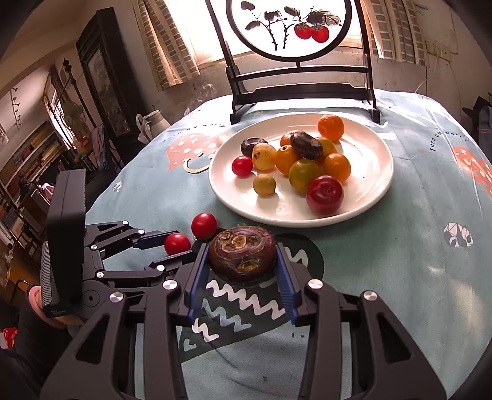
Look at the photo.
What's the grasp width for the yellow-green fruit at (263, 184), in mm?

It's about 27mm across.

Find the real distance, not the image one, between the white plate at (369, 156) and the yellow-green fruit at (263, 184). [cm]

Roughly 16cm in a straight line.

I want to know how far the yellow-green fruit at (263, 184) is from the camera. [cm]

Maybe 22cm.

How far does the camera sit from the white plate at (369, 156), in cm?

Depth: 22cm.

